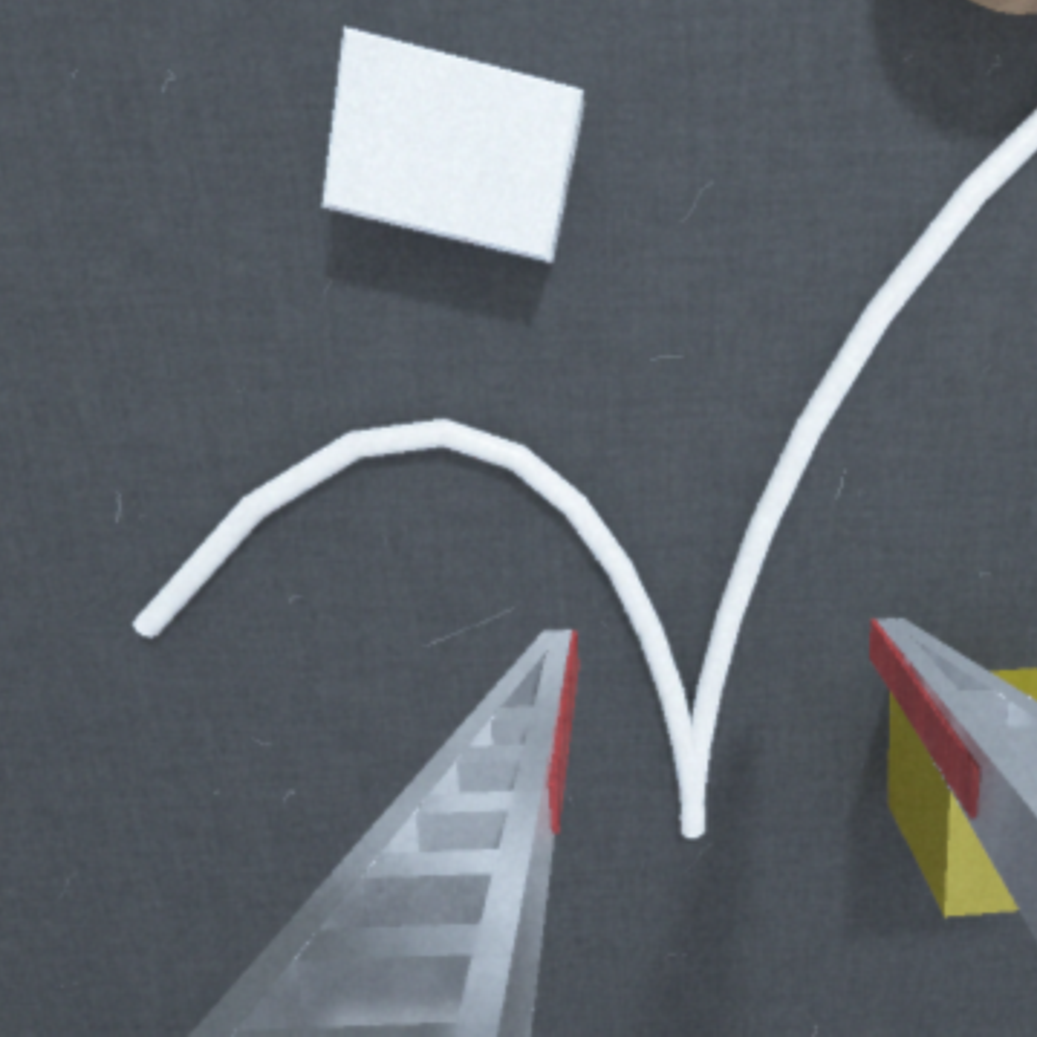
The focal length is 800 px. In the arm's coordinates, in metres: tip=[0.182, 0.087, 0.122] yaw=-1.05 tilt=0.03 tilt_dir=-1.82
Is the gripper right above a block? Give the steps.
Block: pixel (452, 145)
Spot straight below the gripper: (693, 540)
Offset right in the image ≈ -0.044 m
Offset up in the image ≈ 0.083 m
Image right, in the arm's axes = (cos(yaw), sin(yaw)) = (cos(-1.05), sin(-1.05)) = (0.498, -0.867)
Image up, in the arm's axes = (-sin(yaw), cos(yaw)) = (0.867, 0.498)
Move = offset right × image right + offset up × image up = -0.044 × (0.498, -0.867) + 0.083 × (0.867, 0.498) = (0.050, 0.079) m
Target = tip + move = (0.182, 0.087) + (0.050, 0.079) = (0.232, 0.166) m
Length of the move = √(0.050² + 0.079²) = 0.093 m
Lined up (within 0.02 m)? 0.093 ≥ 0.02, so no
